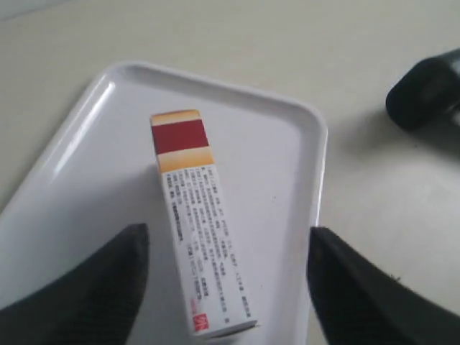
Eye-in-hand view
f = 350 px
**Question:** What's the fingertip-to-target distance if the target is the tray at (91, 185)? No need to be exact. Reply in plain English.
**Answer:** The gap between the jaw tips and the tray at (91, 185) is about 16 cm.

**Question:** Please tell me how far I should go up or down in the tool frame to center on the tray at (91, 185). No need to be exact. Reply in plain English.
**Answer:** The up/down move of the end effector in its own frame that lines it up with the tray at (91, 185) is 4 cm down.

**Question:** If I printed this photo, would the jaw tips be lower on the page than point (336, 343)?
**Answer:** No.

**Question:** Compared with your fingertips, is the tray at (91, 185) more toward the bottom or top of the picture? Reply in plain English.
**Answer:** The tray at (91, 185) is nearer the top of the picture than the fingertips.

